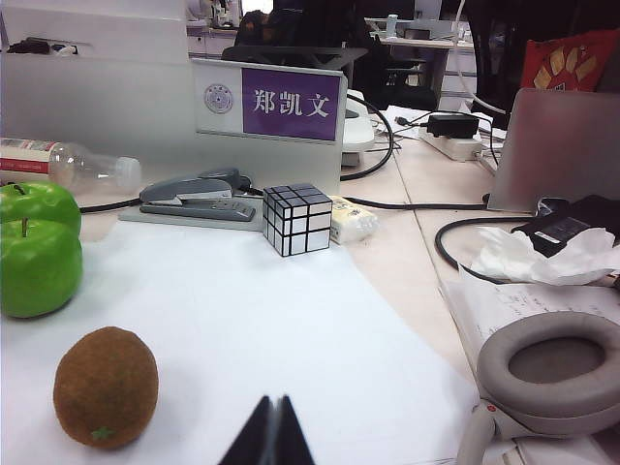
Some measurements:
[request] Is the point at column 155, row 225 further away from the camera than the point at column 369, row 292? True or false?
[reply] true
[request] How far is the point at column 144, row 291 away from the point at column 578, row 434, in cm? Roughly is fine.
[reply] The straight-line distance between the point at column 144, row 291 and the point at column 578, row 434 is 35 cm.
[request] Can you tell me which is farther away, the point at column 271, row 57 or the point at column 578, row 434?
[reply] From the camera's viewpoint, the farther of the point at column 271, row 57 and the point at column 578, row 434 is the point at column 271, row 57.
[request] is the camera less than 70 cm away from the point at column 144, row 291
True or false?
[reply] true
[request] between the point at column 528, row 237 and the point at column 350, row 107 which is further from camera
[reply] Measured from the camera, the farther of the point at column 528, row 237 and the point at column 350, row 107 is the point at column 350, row 107.
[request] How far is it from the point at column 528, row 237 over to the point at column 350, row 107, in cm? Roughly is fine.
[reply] The estimated distance from the point at column 350, row 107 to the point at column 528, row 237 is 50 cm.
